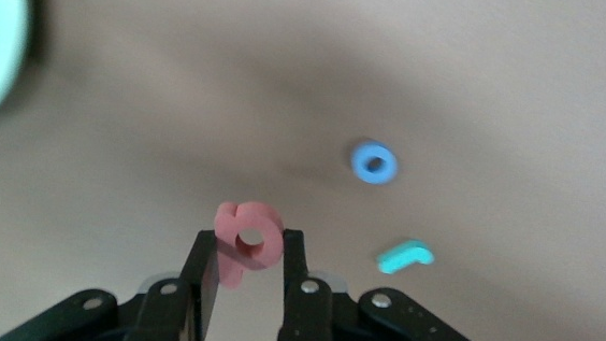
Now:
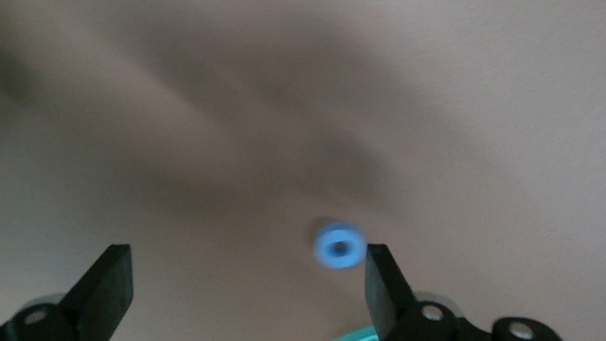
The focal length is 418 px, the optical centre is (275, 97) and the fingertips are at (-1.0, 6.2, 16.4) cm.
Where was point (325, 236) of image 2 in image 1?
[361, 153]
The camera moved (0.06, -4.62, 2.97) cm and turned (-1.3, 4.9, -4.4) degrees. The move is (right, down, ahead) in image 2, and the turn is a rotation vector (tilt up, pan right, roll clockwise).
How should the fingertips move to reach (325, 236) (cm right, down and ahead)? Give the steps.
Same point in image 1: (361, 153)
Lens distortion: small
Corrected for the turn = (361, 153) rotated by (1.3, -4.9, 4.4) degrees = (320, 148)
Disparity in y = 148 − 236 = -88 px
Pixels from centre = 148 − 97 = 51 px
Depth = (focal length × move down − pixels from centre × move ahead) ÷ disparity = (418 × (-4.62) − 51 × 2.97) ÷ (-88) = (-1931.16 − 151.47) ÷ (-88) = -2082.63 ÷ (-88) = 23.7 cm
Right of the camera = (x − centre x) × depth ÷ focal length = (325 − 275) × 23.7 ÷ 418 = 2.8 cm
Down from the camera = (y − centre y) × depth ÷ focal length = (236 − 97) × 23.7 ÷ 418 = 7.9 cm
From the fingertips = (right, down, depth) − fingertips = (2.8, 7.9, 23.7) − (-1.0, 6.2, 16.4) = (3.8, 1.7, 7.3) cm
Would closing now pinch that exact spot? no
